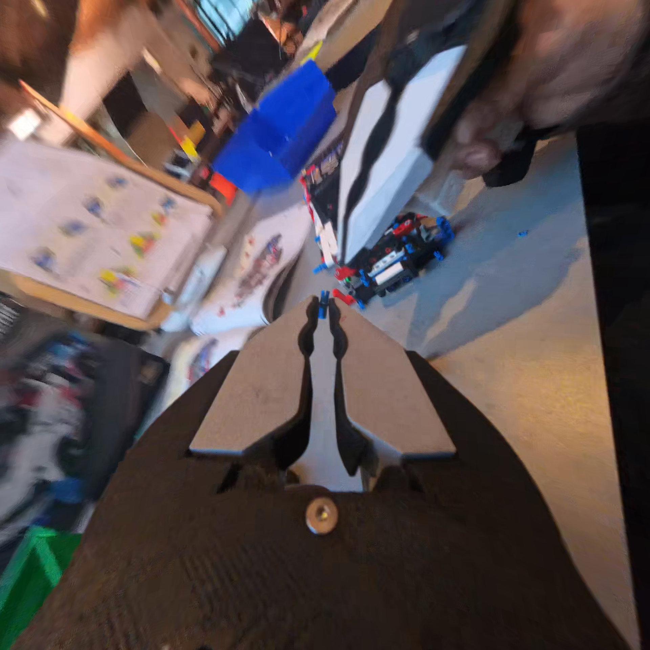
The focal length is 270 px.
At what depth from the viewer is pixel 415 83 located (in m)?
0.130

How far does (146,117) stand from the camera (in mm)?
1676

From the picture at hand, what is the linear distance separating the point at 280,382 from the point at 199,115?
492.9 cm

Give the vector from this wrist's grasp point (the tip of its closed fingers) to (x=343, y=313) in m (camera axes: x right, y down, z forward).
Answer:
(0.008, 0.010, -0.037)

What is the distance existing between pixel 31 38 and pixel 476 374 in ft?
24.163

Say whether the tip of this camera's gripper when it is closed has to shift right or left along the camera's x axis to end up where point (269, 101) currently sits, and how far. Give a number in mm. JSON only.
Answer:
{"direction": "left", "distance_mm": 138}

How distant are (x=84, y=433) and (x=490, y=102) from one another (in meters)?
0.672

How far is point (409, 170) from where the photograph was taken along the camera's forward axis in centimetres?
12.8

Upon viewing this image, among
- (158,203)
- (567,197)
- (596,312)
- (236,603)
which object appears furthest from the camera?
(158,203)

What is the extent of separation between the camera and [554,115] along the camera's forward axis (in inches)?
6.03

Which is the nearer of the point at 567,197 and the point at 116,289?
the point at 567,197

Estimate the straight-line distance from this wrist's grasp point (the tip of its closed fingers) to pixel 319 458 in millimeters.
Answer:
143

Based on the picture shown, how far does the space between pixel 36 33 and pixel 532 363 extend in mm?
7247

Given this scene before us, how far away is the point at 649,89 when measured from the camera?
5.91 inches

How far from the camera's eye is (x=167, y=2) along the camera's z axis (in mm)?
4989

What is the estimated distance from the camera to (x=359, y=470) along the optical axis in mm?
198

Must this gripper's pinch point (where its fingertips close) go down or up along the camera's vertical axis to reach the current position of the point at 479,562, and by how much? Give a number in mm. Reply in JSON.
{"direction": "down", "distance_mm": 54}

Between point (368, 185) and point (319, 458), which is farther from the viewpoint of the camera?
point (319, 458)

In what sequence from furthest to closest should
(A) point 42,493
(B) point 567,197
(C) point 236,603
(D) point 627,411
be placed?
(A) point 42,493, (B) point 567,197, (D) point 627,411, (C) point 236,603

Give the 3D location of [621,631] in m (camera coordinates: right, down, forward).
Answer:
(0.111, 0.115, 0.102)

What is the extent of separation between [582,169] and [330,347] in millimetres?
239

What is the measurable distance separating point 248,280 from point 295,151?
0.312m

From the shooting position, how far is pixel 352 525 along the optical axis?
48 millimetres

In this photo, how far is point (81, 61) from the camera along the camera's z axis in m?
4.930

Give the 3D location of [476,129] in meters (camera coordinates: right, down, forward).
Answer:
(0.079, -0.102, 0.142)

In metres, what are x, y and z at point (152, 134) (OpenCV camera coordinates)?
(-1.086, -1.201, 1.721)

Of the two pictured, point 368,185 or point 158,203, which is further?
point 158,203
